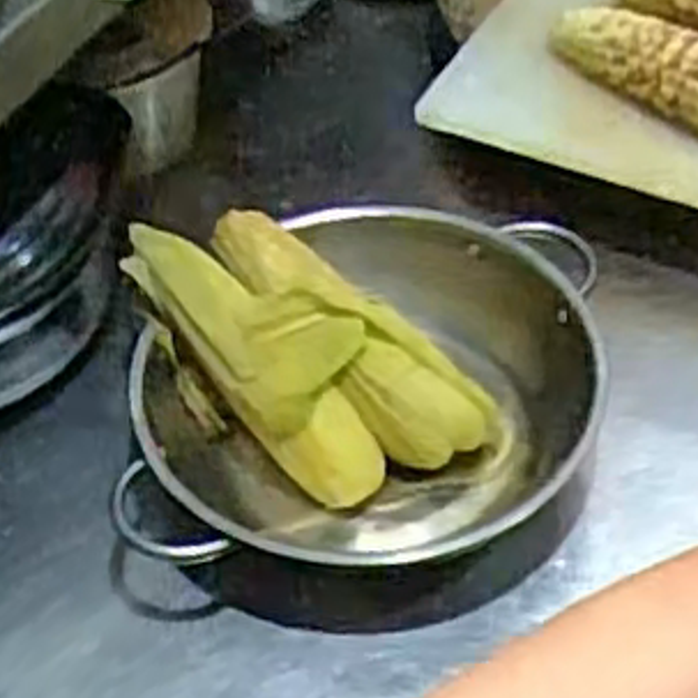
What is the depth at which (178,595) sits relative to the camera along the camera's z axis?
771mm

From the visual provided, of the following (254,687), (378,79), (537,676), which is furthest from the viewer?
(378,79)

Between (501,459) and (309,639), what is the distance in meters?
0.160

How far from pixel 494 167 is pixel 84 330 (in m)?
0.405

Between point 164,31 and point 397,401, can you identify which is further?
point 164,31

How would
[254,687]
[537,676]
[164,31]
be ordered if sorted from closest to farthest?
[537,676] < [254,687] < [164,31]

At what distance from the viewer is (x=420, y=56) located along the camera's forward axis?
120.6 centimetres

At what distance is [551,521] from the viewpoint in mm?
793

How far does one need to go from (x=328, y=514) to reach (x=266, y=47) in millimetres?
497

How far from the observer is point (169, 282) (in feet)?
2.615

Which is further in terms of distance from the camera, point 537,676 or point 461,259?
point 461,259

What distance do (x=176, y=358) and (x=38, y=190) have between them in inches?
5.35

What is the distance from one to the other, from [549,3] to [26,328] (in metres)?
0.438

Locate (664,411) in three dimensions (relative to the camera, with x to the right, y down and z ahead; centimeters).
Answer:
(19.6, 3.9, 85.0)

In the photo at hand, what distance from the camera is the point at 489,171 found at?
1139 millimetres

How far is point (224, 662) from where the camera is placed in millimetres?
739

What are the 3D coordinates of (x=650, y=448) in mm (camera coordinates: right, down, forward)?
(185, 61, 836)

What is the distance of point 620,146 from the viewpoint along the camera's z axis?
35.51 inches

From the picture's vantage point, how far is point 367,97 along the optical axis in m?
1.198

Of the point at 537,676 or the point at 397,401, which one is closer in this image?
the point at 537,676

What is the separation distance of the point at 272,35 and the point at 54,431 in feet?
1.443

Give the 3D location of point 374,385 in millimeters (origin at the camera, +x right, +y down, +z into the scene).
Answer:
(15, 21, 794)

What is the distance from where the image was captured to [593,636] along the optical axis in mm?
365
